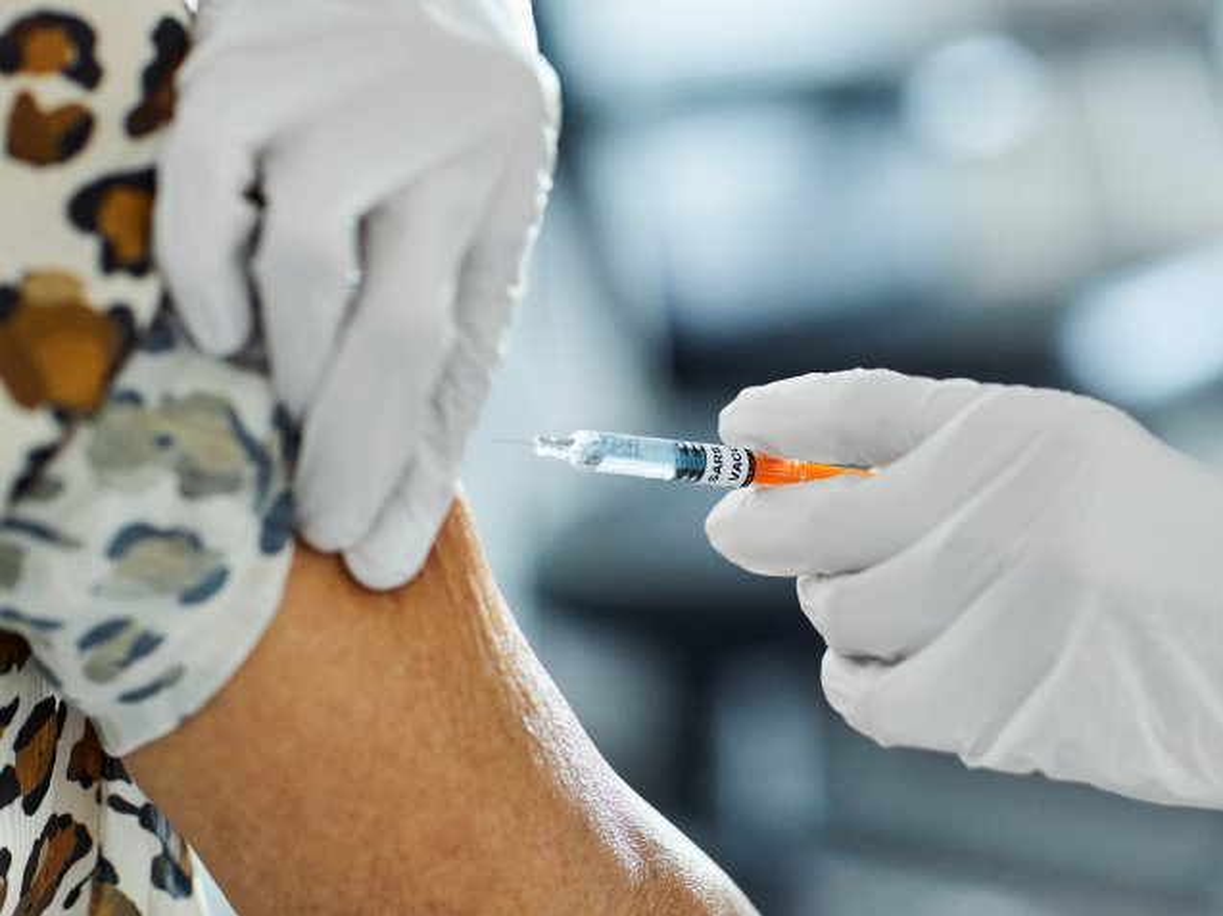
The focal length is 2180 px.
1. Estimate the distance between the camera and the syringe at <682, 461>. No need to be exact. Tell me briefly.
Roughly 50 cm.
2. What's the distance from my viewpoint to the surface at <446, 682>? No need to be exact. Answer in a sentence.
The surface at <446, 682> sits about 47 cm away.
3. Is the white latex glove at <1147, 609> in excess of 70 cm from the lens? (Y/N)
N
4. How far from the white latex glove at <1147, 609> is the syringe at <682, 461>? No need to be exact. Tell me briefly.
~11 cm
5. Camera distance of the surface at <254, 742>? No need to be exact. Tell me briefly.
44 cm or so.
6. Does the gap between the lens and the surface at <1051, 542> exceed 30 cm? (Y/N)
Y
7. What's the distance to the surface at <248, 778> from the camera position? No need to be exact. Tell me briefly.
44 cm.
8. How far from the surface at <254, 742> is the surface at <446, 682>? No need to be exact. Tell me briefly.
Best guess: 5 cm.
